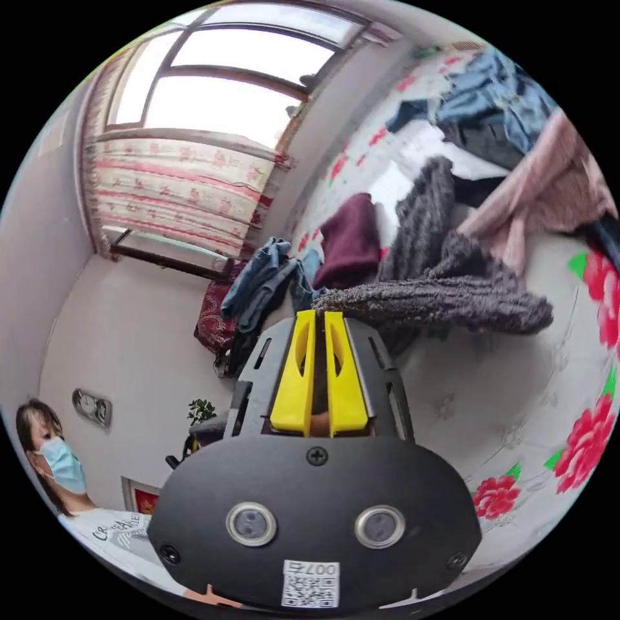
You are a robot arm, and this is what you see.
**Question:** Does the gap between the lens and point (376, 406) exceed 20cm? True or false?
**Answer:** false

